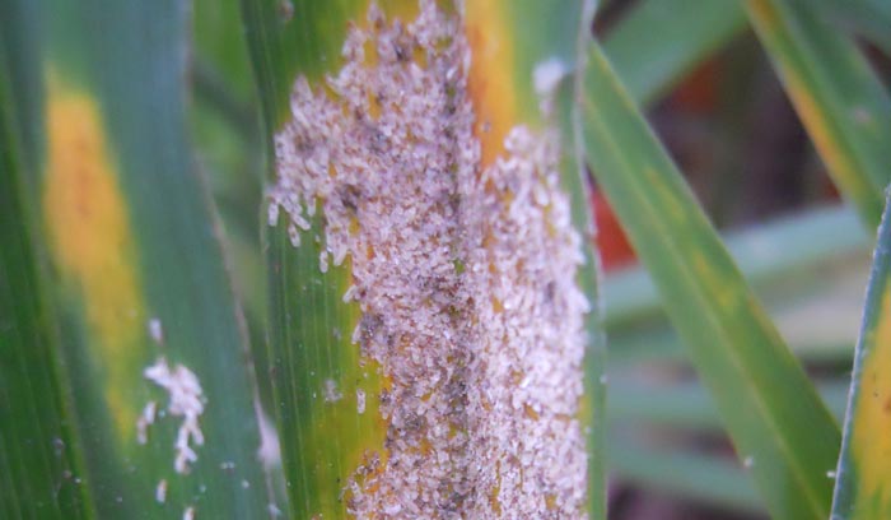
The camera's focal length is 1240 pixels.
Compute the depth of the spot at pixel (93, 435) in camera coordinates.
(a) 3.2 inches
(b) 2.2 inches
b
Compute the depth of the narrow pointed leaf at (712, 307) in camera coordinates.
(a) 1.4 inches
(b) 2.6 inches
b
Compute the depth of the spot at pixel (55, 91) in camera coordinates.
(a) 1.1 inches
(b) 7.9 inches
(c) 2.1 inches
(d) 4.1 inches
c
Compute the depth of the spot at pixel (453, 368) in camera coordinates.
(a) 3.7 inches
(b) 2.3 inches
b
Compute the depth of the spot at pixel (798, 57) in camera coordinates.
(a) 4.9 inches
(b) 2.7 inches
b
